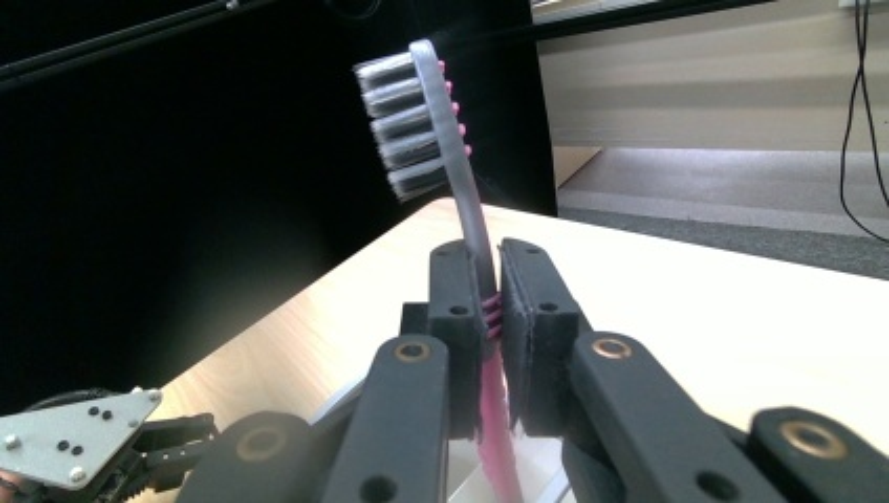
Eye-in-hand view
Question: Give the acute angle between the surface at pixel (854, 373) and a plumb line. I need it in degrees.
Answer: About 90 degrees.

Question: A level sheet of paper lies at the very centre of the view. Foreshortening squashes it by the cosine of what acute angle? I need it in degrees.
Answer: About 60 degrees.

